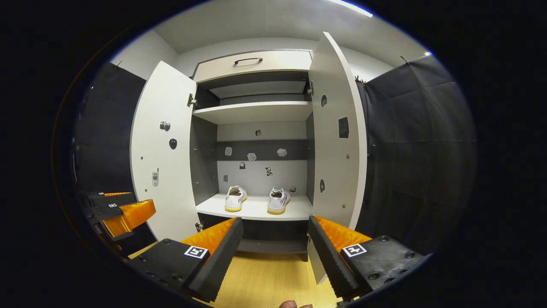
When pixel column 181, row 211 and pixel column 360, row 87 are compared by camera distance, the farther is pixel column 360, row 87.
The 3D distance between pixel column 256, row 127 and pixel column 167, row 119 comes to 481 mm.
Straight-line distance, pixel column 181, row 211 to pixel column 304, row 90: 806 mm.
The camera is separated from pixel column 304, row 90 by 608 mm.
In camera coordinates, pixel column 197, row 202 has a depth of 489 mm.
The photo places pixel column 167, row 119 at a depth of 308 mm.
